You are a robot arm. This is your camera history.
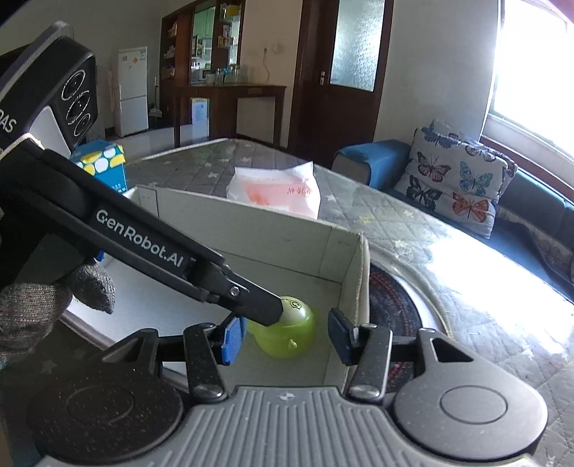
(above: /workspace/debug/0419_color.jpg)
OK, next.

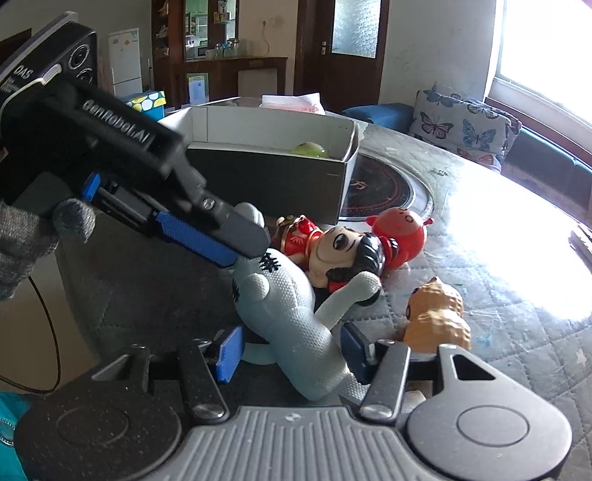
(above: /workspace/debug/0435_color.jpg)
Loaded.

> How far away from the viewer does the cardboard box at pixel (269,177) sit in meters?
0.275
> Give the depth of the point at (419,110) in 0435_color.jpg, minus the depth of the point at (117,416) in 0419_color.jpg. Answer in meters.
1.459
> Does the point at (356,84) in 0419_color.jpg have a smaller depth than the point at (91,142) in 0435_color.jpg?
No
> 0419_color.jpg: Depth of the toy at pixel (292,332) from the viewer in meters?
0.184
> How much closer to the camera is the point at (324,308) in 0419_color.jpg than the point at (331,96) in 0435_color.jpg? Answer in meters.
2.160
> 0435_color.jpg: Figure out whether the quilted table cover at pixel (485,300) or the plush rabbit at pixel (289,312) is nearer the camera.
plush rabbit
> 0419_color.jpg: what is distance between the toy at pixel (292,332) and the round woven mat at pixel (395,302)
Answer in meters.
0.158
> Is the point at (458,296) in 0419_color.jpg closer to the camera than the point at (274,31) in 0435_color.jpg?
Yes
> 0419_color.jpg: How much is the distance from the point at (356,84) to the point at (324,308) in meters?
2.461
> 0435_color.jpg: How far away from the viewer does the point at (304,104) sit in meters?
0.495
